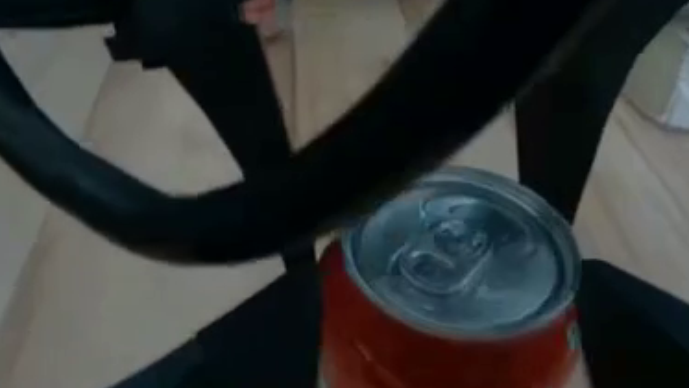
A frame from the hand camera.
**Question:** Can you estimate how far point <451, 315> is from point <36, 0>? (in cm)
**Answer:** about 10 cm

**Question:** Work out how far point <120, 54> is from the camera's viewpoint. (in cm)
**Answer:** about 12 cm

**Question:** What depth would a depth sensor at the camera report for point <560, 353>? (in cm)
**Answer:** about 12 cm

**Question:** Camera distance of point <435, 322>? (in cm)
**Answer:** about 12 cm

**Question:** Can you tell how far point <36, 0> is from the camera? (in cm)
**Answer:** about 11 cm

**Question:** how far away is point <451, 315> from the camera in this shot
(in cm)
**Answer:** about 12 cm

